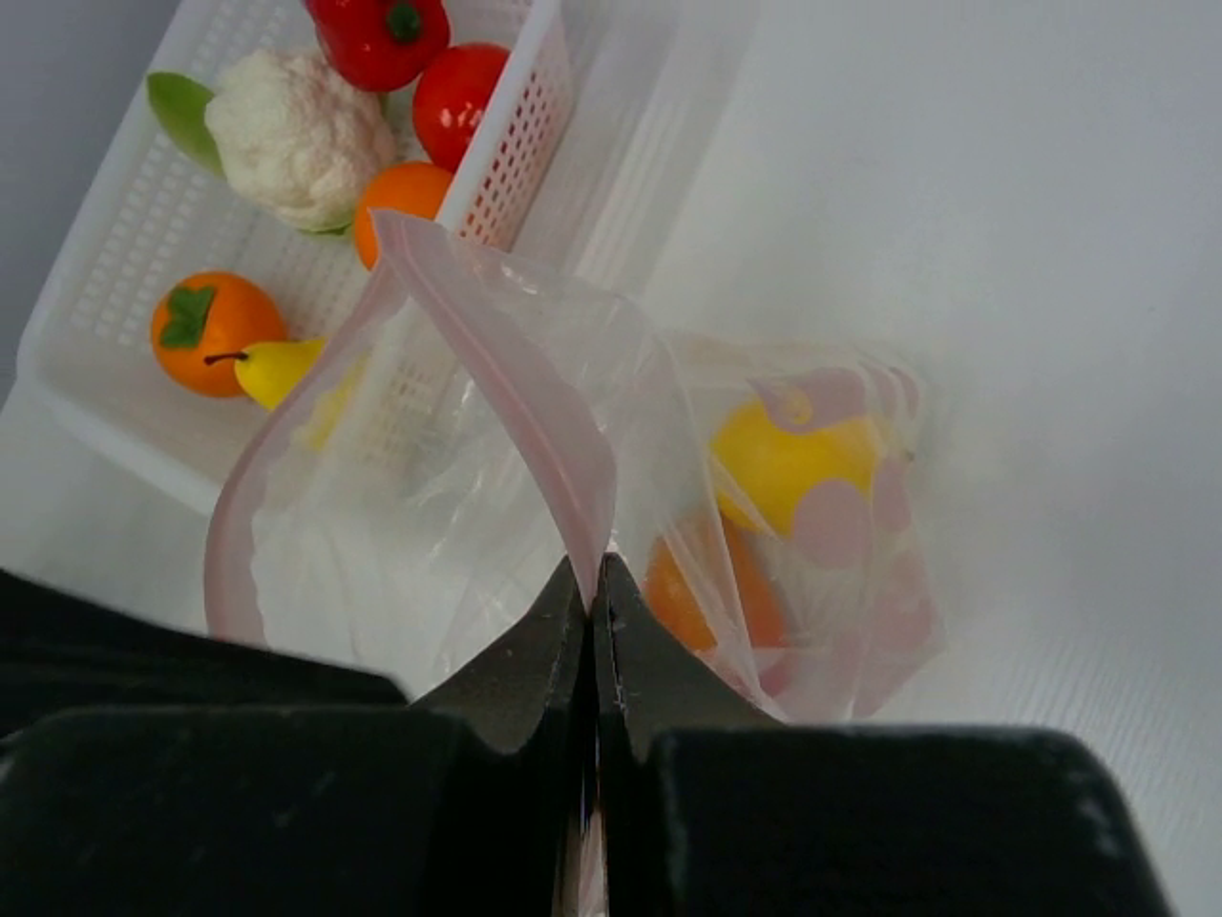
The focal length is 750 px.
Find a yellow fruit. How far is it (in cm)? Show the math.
Pixel: (774, 463)
Endpoints: (738, 484), (868, 416)
Span in pixels = √((868 − 738)² + (484 − 416)²) = 147 px
Actual span ≈ 7.0 cm
Distance from the camera = focal length × actual span / span in pixels = 750 × 7.0 / 147 = 35.7 cm
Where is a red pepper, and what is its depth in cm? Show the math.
Pixel: (379, 42)
Endpoints: (321, 45), (445, 45)
Span in pixels = 445 − 321 = 124 px
Actual span ≈ 6.9 cm
Distance from the camera = focal length × actual span / span in pixels = 750 × 6.9 / 124 = 41.7 cm
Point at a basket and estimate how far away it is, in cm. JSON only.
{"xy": [159, 220], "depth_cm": 48.7}
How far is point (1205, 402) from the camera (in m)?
0.320
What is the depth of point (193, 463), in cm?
39.2
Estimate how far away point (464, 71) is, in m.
0.412
